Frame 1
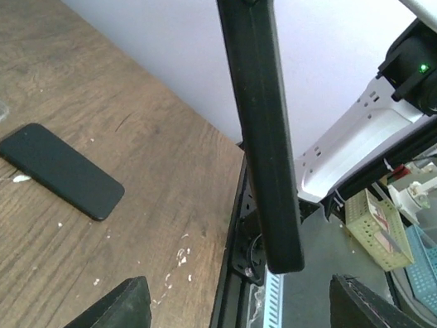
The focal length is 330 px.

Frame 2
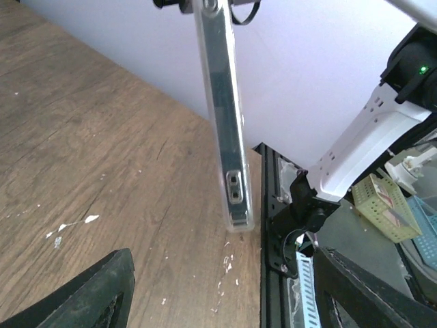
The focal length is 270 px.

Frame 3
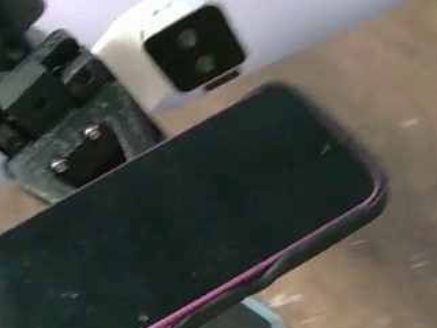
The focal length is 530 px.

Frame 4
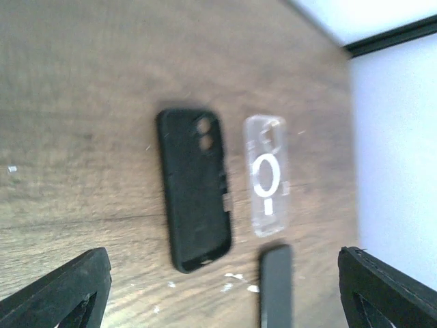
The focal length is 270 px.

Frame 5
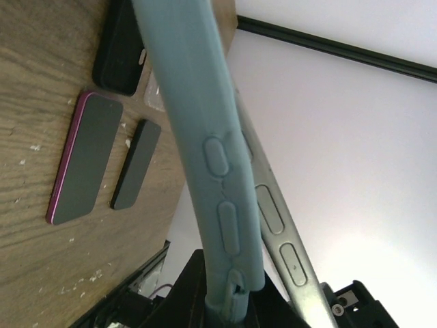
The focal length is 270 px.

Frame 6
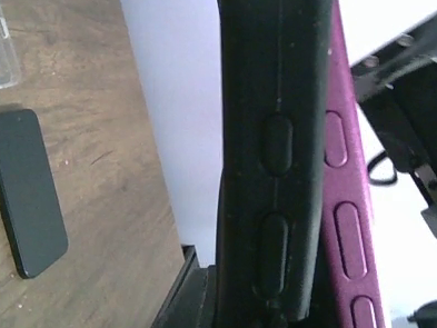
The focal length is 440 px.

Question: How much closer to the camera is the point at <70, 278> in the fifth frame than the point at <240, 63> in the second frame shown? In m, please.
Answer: 0.315

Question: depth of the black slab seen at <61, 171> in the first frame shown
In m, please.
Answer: 0.416

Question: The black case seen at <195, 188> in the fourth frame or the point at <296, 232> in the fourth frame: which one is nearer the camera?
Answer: black case seen at <195, 188> in the fourth frame

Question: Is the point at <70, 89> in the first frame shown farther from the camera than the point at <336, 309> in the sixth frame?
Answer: yes

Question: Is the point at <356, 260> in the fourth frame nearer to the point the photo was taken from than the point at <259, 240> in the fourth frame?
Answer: yes

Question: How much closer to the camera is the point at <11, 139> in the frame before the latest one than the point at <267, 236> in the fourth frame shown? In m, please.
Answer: 0.148

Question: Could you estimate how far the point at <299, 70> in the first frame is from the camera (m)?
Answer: 0.726

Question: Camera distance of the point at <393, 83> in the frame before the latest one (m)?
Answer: 0.781

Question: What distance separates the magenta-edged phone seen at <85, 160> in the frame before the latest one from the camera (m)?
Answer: 0.293

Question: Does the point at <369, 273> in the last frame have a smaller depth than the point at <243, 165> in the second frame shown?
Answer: yes

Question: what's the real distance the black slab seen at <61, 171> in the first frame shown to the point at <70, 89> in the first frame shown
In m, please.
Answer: 0.177

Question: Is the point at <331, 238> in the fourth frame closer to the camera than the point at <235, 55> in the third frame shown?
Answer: no

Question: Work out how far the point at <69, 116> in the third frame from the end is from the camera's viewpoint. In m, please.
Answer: 0.187

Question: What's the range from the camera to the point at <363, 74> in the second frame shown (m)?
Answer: 0.652

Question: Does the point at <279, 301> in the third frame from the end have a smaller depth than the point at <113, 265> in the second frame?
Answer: no

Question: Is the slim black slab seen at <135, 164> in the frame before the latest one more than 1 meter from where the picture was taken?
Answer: no

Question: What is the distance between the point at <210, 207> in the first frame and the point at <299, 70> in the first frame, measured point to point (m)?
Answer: 0.378

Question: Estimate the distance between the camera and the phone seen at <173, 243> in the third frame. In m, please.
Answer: 0.186

